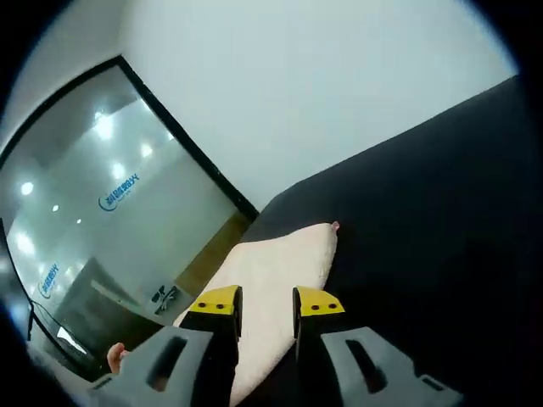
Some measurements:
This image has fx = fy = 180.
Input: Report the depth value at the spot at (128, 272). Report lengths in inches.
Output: 22.4
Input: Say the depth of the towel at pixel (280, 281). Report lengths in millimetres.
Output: 267
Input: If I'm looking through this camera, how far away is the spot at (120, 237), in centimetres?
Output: 58.1
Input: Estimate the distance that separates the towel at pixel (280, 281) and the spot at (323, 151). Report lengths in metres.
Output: 0.423
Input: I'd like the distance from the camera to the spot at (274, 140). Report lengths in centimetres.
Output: 60.5
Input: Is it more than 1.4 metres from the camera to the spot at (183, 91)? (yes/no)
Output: No
